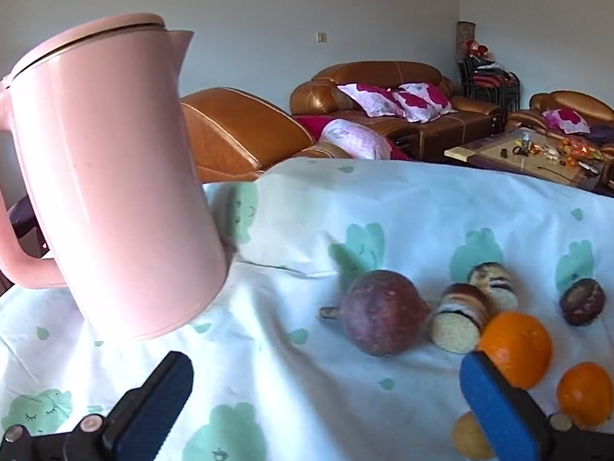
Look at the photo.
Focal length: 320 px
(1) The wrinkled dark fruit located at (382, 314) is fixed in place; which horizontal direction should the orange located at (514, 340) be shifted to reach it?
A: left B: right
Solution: A
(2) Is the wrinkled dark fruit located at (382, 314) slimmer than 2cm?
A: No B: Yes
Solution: A
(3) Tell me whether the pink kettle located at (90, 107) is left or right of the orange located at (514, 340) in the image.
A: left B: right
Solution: A
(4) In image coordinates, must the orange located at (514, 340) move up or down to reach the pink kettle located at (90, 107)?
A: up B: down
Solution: A
